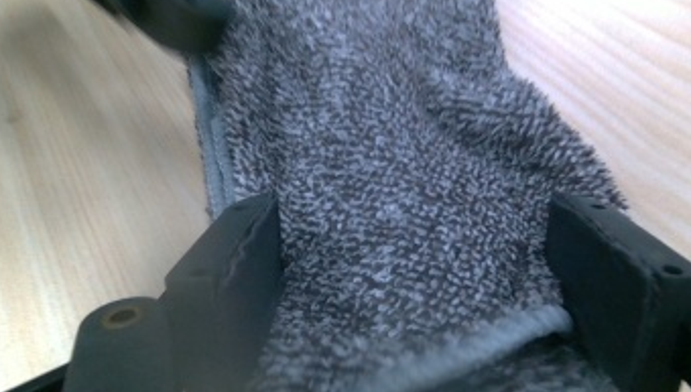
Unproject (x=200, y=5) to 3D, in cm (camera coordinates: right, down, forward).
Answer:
(-3.1, -4.1, 9.8)

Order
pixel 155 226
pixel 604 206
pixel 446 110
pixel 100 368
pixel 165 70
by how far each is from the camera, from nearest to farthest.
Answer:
pixel 100 368 → pixel 604 206 → pixel 446 110 → pixel 155 226 → pixel 165 70

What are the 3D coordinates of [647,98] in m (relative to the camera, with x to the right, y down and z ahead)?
(0.099, -0.032, 0.137)

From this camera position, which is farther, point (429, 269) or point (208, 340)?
point (429, 269)

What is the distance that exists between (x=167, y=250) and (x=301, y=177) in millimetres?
53

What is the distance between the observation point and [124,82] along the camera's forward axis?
0.555ft

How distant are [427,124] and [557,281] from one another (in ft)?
0.168

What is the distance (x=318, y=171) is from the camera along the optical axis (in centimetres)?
10.5

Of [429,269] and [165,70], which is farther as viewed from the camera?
[165,70]

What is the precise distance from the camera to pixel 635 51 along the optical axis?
0.148 meters

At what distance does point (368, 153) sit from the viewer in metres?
0.107

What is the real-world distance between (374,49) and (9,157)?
0.129m

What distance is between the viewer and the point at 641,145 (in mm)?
129

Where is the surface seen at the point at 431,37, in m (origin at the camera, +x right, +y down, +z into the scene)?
(0.028, -0.051, 0.139)

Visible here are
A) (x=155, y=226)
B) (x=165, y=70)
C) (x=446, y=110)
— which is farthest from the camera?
(x=165, y=70)

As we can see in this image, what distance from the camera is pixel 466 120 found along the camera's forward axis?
0.359 feet

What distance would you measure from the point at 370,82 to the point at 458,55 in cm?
2.9

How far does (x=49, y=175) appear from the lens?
0.496ft

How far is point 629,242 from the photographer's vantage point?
0.067 meters

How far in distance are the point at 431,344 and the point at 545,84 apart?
0.355ft

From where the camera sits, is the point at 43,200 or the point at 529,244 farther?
the point at 43,200

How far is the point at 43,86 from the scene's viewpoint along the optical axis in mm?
173

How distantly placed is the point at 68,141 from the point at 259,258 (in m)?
0.116
